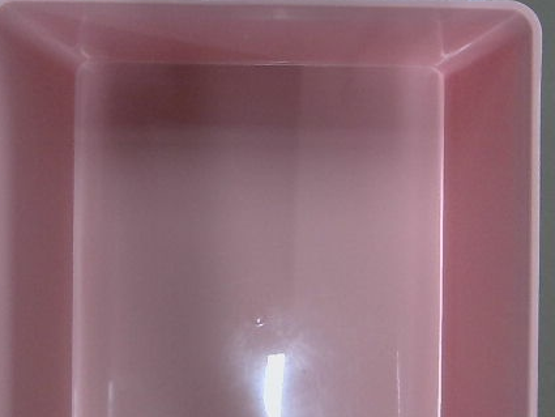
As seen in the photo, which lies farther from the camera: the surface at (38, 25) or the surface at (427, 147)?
surface at (427, 147)

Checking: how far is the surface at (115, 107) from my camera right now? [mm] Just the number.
361

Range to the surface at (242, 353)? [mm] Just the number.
373

